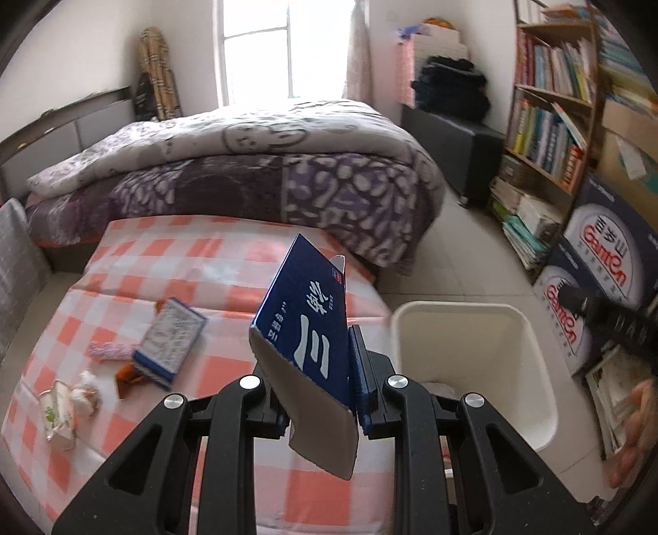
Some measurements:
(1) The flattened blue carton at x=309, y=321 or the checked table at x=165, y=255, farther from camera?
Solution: checked table
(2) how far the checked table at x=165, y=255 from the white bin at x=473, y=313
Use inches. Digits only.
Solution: 20.3
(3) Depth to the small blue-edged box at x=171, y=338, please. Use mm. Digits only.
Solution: 248
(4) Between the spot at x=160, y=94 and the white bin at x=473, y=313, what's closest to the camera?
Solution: white bin at x=473, y=313
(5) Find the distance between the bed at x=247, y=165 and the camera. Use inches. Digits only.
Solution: 19.1
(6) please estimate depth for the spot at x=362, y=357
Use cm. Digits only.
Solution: 8.8
